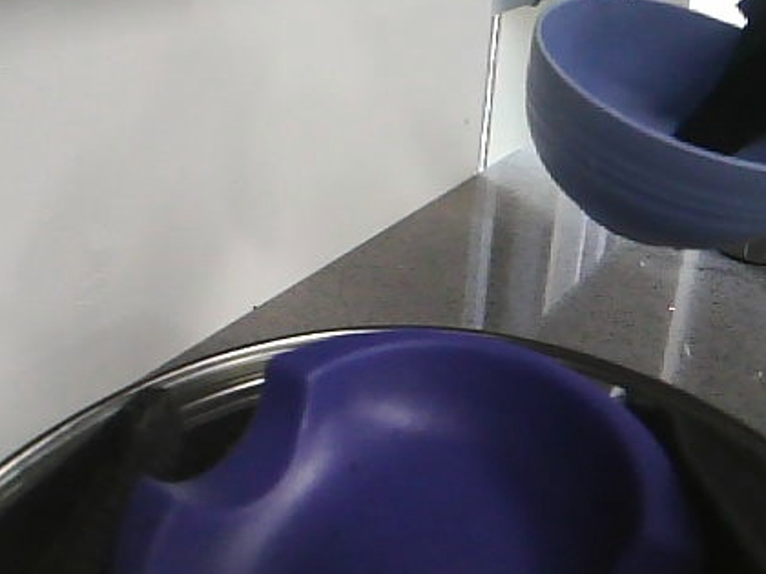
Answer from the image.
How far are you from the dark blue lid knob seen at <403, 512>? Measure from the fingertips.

2.1 centimetres.

